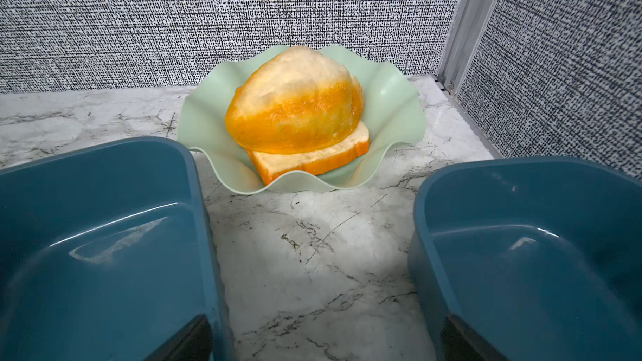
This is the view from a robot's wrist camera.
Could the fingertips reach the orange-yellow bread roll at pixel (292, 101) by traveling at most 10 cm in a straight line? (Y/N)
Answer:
N
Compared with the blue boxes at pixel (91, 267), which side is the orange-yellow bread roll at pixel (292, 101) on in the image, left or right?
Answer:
right
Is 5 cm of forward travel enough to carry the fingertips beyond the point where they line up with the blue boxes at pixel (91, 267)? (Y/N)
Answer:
N
